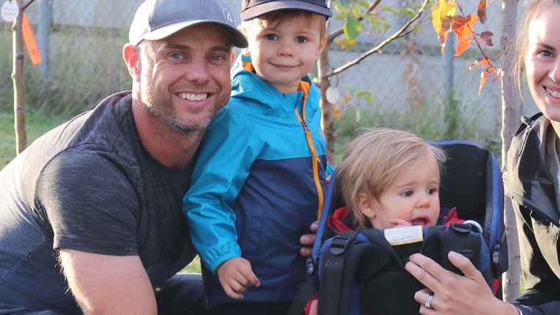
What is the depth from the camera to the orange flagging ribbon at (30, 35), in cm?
546.9
